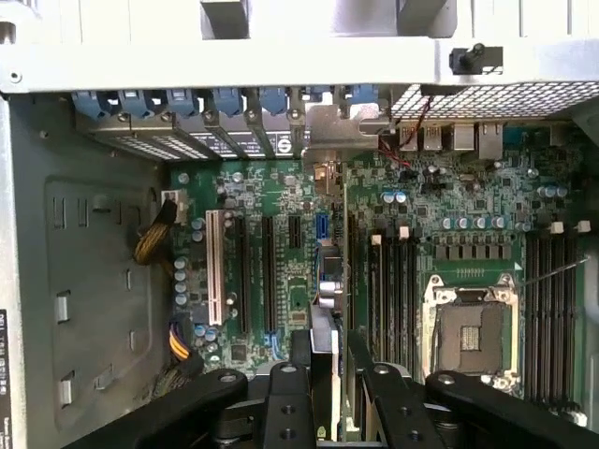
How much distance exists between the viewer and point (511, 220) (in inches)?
11.20

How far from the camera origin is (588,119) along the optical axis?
0.223 meters

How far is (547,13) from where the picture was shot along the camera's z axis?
11.75 inches

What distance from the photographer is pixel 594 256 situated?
280 mm

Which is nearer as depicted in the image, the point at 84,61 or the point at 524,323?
the point at 84,61

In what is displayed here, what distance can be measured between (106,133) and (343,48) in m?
0.122

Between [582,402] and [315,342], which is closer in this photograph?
[315,342]

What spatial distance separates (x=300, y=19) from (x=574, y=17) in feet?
0.733

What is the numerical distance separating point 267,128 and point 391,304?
6.75 inches

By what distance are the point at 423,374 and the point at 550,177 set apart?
0.183 m

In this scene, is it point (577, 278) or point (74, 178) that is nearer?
point (74, 178)

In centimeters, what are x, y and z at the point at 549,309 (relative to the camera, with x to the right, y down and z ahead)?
(19.7, 6.3, 28.6)

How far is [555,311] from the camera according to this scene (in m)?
0.281

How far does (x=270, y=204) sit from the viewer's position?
0.284 m

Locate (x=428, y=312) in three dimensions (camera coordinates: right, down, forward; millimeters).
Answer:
(101, 65, 286)

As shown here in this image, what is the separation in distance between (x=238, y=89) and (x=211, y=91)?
0.60 inches

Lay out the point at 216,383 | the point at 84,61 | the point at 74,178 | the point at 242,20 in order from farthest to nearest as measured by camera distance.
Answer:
the point at 242,20 → the point at 74,178 → the point at 84,61 → the point at 216,383

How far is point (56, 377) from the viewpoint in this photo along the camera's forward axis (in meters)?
0.160

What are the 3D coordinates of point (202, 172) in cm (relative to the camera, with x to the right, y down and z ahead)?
(-7.4, -4.3, 28.4)

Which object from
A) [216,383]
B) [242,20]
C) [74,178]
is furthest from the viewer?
[242,20]

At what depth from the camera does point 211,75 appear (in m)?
0.130

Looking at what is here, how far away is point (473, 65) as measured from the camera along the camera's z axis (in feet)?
0.431

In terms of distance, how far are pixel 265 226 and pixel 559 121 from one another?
8.68 inches
